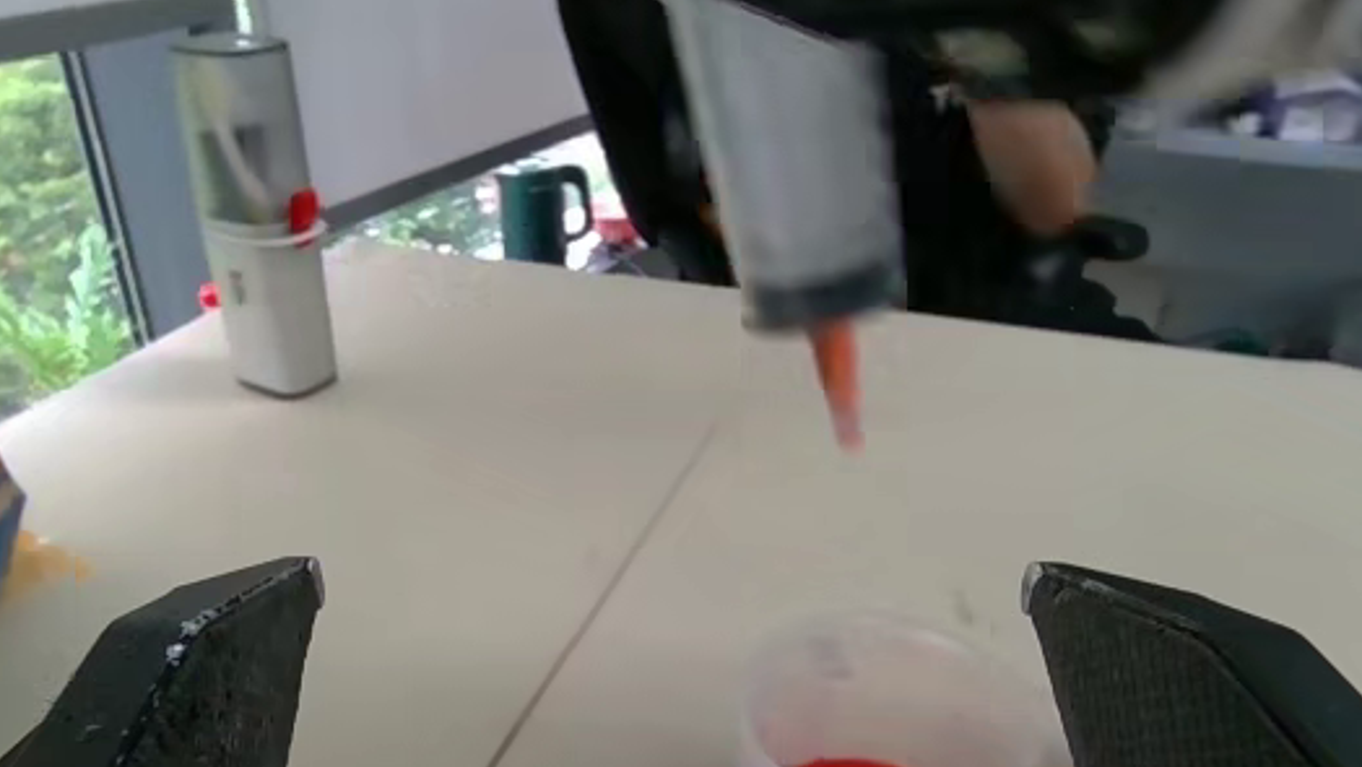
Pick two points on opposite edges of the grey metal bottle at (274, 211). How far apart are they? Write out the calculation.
True size ~ 6.1 cm
Endpoints: (202, 226), (317, 203)
Size in the image = sqrt((317 - 202)**2 + (226 - 203)**2) = 117 px
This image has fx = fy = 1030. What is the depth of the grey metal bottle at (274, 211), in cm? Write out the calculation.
Distance from the camera = focal length * true size / size in the image = 1030 * 6.1 / 117 = 53.7 cm
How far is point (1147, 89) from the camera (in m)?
0.200
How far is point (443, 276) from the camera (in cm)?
73.1
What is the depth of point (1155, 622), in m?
0.083
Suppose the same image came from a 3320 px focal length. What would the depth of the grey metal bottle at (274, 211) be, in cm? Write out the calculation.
Distance from the camera = focal length * true size / size in the image = 3320 * 6.1 / 117 = 173.1 cm
